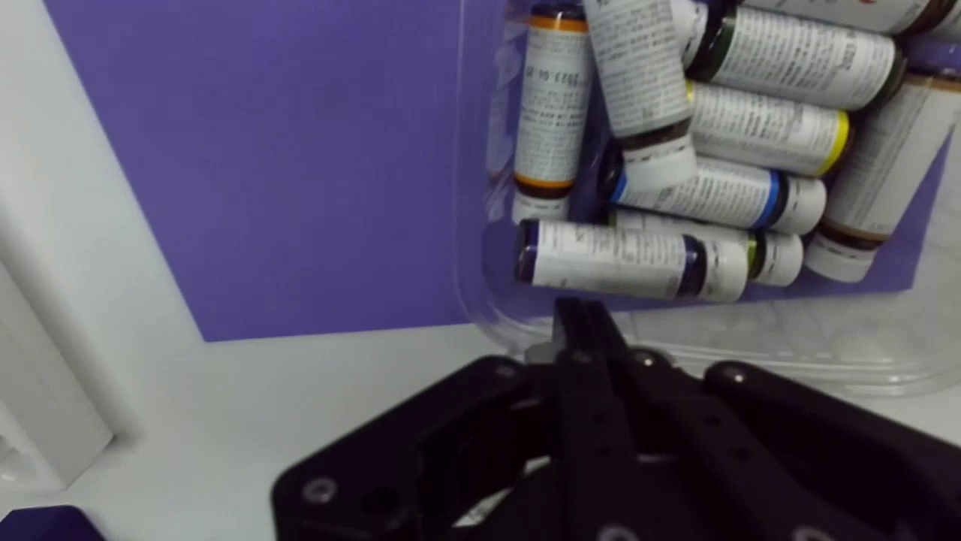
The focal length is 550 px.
Please provide the camera-relative position of the small labelled vial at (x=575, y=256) as an (x, y, z) triple in centimetres, using the convention x right, y up, z forward.
=> 3.1, 0.6, 18.4
Along the camera axes (x right, y up, z forward), how far is the label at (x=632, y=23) from the camera in each direction? Give signed values in centimetres.
=> 4.0, 6.8, 15.0
